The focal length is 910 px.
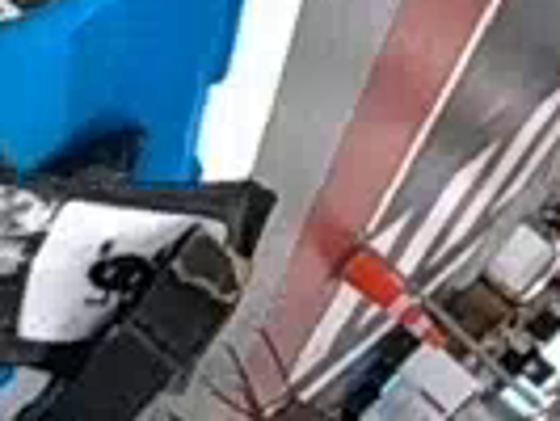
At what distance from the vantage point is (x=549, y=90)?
600.3 centimetres

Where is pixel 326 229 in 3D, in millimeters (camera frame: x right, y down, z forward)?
(211, 101, 4545)

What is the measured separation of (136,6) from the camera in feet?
1.74

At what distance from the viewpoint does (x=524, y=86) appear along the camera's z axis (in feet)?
17.77

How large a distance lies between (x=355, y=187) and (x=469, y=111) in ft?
3.06

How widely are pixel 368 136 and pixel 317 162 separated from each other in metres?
0.29

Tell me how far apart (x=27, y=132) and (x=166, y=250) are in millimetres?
284

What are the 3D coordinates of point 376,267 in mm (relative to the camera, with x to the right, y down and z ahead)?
(533, 334, 5302)

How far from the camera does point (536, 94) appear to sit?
579.0 centimetres

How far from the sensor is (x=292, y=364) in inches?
245.32

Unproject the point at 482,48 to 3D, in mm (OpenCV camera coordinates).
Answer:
(882, -715, 4284)

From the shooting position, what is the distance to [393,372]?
27.836 ft

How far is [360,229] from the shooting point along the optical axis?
16.593ft

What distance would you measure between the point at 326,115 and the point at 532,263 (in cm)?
683.6

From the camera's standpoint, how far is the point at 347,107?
3524mm

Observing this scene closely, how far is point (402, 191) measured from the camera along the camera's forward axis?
5109 mm
